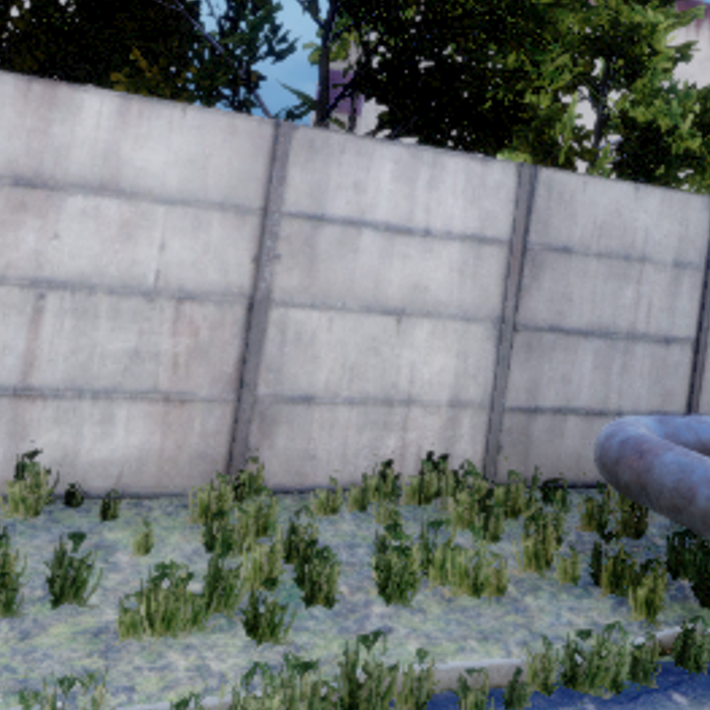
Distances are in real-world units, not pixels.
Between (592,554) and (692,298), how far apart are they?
14.6ft

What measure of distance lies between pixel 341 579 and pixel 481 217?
418cm

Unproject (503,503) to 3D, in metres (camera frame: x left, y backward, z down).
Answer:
(-1.58, -9.35, 1.44)

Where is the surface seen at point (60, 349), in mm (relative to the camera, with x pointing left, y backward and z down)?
(2617, -8374, -149)

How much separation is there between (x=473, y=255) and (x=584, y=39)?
27.6ft

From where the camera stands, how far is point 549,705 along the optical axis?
19.4 ft

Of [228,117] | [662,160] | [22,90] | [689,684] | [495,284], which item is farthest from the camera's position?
[662,160]

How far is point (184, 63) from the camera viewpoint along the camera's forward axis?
1266 centimetres

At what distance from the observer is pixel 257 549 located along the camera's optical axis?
23.4 ft

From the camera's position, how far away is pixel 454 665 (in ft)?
19.6

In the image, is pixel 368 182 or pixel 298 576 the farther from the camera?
pixel 368 182

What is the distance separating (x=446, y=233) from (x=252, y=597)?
4.58 m

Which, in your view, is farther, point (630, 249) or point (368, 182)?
point (630, 249)

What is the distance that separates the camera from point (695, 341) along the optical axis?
10950 millimetres

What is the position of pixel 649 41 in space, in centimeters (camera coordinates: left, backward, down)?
(-564, -1518, -595)

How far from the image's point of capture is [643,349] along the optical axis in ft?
35.0

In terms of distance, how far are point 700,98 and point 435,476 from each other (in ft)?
38.8

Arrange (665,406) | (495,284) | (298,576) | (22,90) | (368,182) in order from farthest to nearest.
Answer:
1. (665,406)
2. (495,284)
3. (368,182)
4. (22,90)
5. (298,576)

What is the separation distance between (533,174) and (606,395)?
290 cm

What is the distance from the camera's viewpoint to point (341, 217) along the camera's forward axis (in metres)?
9.05

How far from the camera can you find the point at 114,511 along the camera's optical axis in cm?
824

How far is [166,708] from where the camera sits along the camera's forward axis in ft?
17.3

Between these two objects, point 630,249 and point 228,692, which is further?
point 630,249
